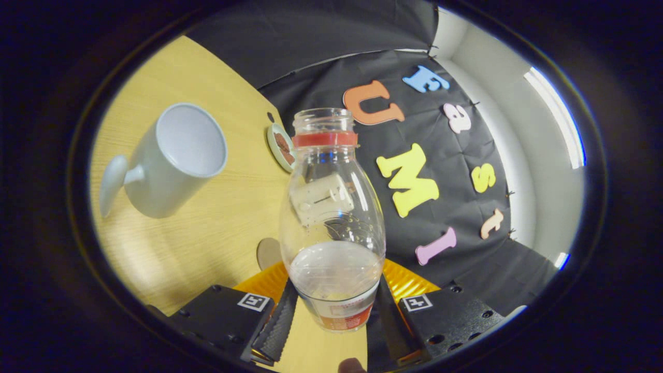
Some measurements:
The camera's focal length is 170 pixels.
In this photo, of the surface at (202, 190) and the surface at (434, 213), the more distant one is the surface at (434, 213).
Seen from the camera, the surface at (242, 255) lies at a depth of 24 centimeters.
From the lens, the surface at (250, 189) is about 36 centimeters away.
